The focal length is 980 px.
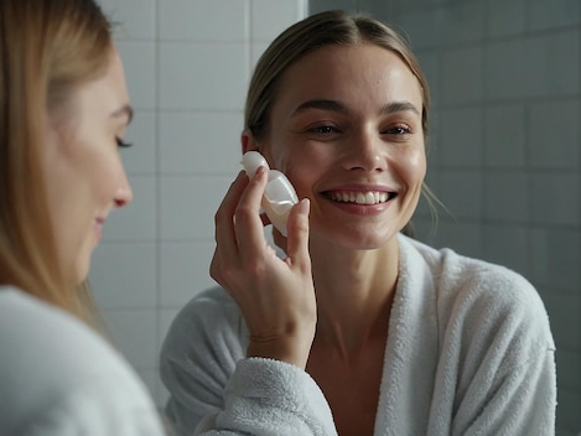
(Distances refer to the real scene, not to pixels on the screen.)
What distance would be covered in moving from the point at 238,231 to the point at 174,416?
37 cm

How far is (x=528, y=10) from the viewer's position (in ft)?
5.35

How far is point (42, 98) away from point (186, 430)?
750 mm

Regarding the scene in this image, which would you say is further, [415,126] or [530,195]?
[530,195]

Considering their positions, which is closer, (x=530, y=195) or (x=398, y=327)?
(x=398, y=327)

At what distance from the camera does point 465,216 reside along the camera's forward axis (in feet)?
5.56

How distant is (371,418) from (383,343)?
0.10m

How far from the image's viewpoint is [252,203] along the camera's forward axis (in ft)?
3.38

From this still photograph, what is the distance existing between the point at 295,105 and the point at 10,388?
0.79 m

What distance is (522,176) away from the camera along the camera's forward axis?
1.66 m

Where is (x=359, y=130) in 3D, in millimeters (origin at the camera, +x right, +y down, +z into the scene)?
(83, -104, 1168)

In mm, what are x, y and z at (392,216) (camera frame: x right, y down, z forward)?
(125, -2, 1202)

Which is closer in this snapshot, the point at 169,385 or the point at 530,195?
the point at 169,385

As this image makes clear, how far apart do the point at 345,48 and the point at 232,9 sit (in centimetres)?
76

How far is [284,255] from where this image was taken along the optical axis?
4.46ft

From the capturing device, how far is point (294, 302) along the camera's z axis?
102 centimetres

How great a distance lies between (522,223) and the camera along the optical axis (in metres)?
1.67

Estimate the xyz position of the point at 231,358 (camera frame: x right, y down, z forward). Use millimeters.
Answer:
(-75, 177, 1240)

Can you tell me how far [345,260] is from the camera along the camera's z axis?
4.11 ft

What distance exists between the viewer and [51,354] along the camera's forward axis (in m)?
0.47

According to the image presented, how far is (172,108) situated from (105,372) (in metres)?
1.45
